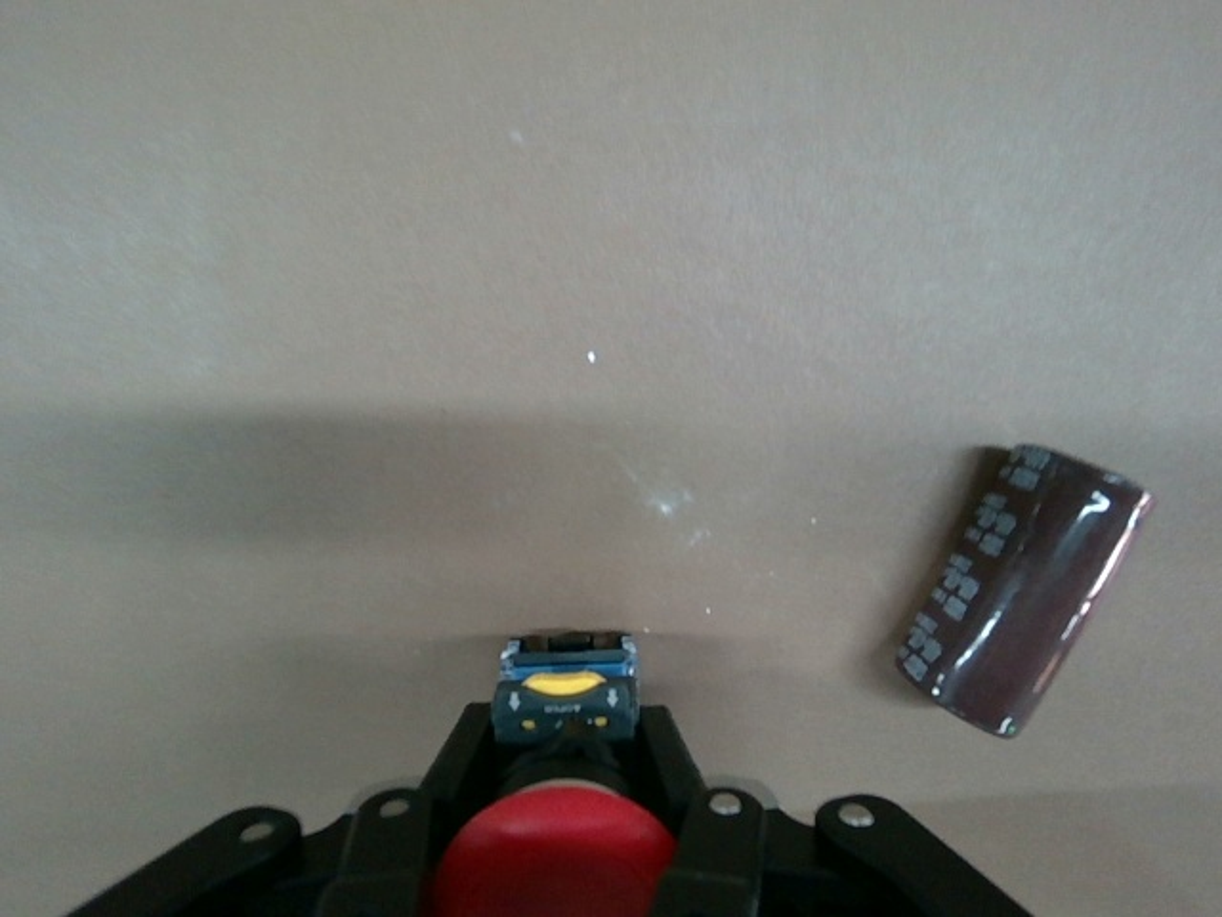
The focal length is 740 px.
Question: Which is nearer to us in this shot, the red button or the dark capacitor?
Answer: red button

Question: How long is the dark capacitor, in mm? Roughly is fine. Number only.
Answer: 60

